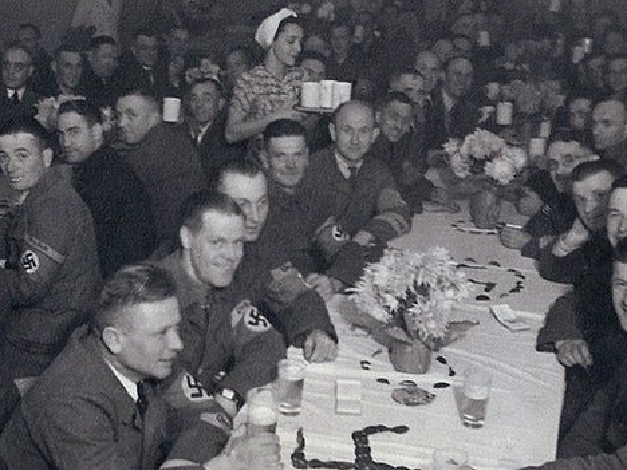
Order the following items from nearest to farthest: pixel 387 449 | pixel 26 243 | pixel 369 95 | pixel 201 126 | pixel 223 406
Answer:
pixel 387 449, pixel 223 406, pixel 26 243, pixel 201 126, pixel 369 95

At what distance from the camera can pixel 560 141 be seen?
223 inches

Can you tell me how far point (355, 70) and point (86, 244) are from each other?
633 centimetres

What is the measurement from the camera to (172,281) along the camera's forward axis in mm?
2848

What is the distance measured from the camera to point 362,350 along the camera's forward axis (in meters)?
3.60

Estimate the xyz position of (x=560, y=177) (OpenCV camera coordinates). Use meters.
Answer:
(1.56, -0.36, 5.72)

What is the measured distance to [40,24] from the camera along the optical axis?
1156cm

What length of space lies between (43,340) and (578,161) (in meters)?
3.39

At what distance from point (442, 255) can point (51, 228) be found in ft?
6.07

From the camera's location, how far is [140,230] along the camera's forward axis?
4966mm

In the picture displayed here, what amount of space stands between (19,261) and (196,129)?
2.94 meters

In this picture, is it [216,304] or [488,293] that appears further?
[488,293]

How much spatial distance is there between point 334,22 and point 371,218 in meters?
5.39

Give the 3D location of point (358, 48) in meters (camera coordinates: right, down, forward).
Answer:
(0.52, -2.16, 10.47)

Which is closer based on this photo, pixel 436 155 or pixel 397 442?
pixel 397 442

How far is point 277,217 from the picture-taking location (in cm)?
478

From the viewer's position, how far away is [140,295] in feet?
8.90

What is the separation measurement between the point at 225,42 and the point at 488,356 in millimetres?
9726

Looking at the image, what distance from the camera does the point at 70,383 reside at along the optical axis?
263 cm

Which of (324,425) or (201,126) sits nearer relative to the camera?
(324,425)

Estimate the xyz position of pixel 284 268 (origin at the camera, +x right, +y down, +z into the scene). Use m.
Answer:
(-0.13, 0.15, 4.15)

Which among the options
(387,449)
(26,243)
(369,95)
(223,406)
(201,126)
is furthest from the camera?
(369,95)

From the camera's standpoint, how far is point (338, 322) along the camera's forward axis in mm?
3925
